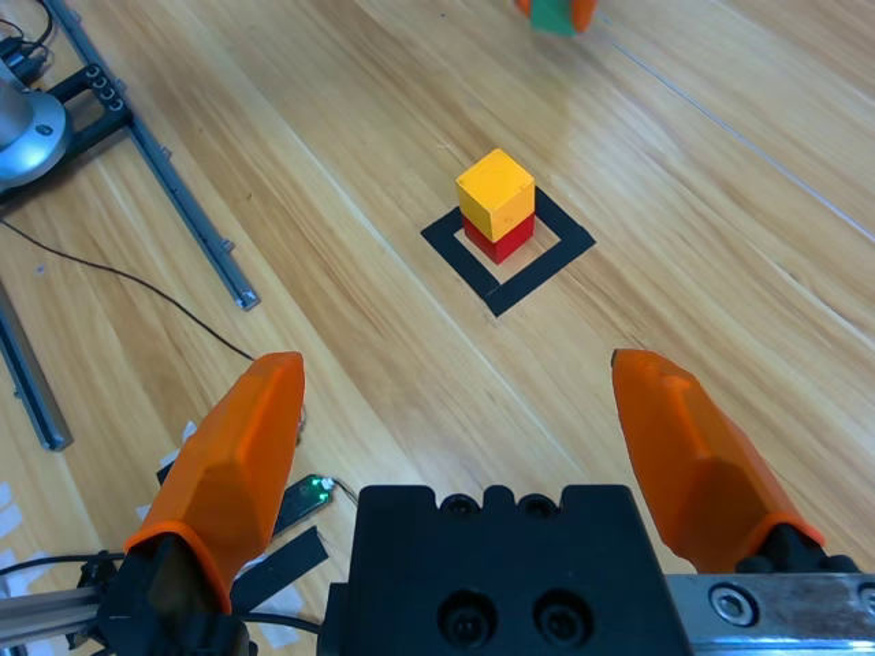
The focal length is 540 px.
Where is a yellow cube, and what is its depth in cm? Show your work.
Pixel: (496, 190)
Endpoints: (474, 165), (520, 223)
Apparent span = √((520 − 474)² + (223 − 165)²) = 74 px
True span ≈ 5.3 cm
Distance from the camera = focal length × true span / apparent span = 540 × 5.3 / 74 = 38.7 cm
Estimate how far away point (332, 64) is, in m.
0.533
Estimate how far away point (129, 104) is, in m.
0.553
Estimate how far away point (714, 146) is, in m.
0.444
